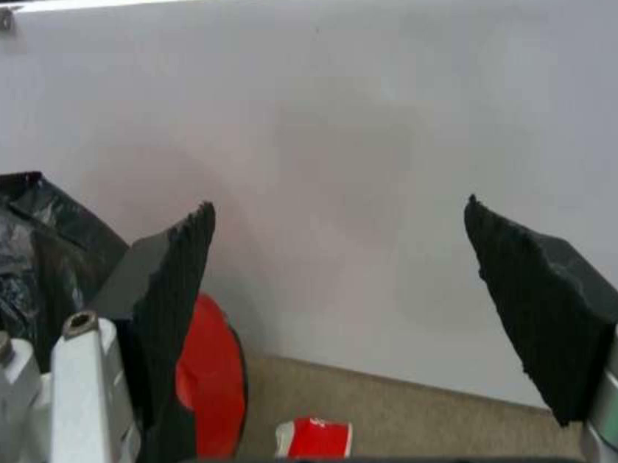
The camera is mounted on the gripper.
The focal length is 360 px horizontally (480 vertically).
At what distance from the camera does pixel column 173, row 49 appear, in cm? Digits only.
35.4
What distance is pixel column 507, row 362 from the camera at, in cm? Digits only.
44.8
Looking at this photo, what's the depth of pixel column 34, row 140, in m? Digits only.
0.475
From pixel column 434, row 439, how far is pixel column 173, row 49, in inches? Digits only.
19.0
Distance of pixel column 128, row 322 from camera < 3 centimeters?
No.
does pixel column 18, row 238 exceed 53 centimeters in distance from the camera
No.
